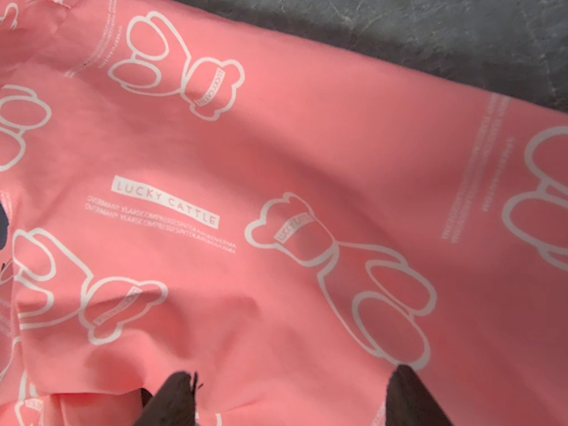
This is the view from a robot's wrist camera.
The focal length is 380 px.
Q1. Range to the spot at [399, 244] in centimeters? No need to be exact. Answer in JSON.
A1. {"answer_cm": 13}

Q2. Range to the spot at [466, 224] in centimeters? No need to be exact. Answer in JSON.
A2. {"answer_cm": 12}

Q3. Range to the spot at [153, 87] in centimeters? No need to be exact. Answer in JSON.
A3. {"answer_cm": 17}

